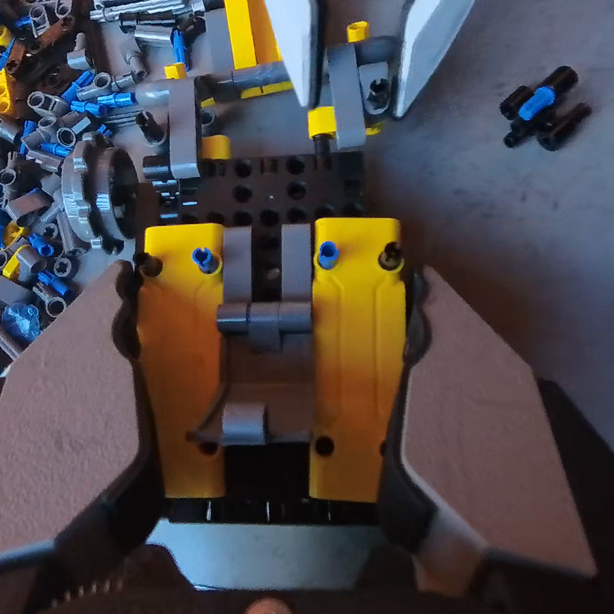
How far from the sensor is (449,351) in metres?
0.097

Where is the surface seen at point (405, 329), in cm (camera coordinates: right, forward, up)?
(2.4, 12.0, -0.6)

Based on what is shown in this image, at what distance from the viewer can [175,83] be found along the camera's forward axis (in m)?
0.141

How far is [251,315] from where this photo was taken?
0.380ft

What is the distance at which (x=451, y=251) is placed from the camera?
0.155 m

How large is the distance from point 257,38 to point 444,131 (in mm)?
76

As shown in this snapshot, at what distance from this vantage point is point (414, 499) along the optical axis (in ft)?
0.229

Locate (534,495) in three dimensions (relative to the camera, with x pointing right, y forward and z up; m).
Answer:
(0.033, 0.070, -0.028)

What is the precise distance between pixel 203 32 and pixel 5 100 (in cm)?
8.5

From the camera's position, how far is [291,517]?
0.117 metres

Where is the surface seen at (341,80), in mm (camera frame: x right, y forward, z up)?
(9, 134, 65)

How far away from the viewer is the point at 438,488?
0.070 meters

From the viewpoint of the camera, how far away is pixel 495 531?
6.5 centimetres

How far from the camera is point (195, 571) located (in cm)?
14.3
